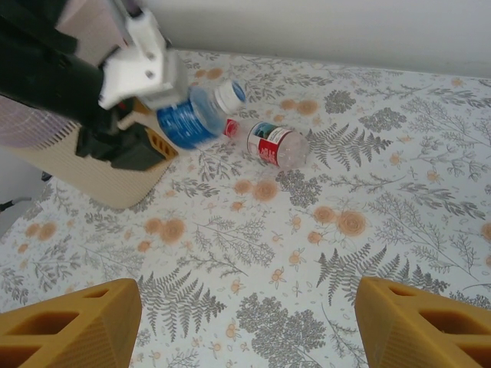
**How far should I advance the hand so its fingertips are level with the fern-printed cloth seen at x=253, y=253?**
0.296 meters

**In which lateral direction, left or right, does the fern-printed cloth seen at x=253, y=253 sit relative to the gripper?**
right

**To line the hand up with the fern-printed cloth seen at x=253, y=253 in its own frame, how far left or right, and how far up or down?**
0.010 meters to the right, 0.226 meters down

